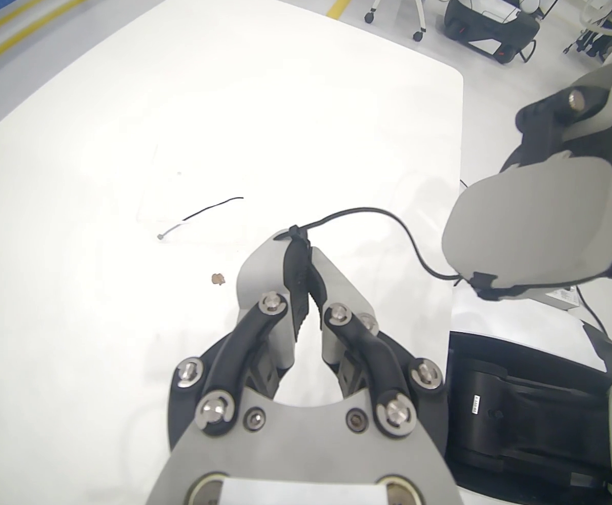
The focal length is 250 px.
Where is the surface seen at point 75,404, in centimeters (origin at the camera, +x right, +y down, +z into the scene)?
(-18.5, 12.2, 18.3)

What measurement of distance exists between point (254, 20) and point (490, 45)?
224.7cm

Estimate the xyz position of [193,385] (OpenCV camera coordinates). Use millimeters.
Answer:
(-32, 38, 70)

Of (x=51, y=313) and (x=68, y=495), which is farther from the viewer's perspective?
(x=51, y=313)

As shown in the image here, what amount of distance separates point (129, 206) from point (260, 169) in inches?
5.88

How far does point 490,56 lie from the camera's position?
1.753m

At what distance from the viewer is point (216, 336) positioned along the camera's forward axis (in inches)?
8.71

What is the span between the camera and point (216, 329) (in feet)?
0.732

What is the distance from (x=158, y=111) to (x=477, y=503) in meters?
0.846

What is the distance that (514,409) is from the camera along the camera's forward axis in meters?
0.542

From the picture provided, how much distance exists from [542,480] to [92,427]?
870mm

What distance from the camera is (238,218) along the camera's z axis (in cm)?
26.9

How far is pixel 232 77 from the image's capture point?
0.355 m

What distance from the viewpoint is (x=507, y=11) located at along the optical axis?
143.8cm

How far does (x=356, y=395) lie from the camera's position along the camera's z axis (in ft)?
0.208

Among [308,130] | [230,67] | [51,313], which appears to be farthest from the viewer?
[230,67]

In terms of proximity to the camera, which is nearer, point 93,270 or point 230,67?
point 93,270
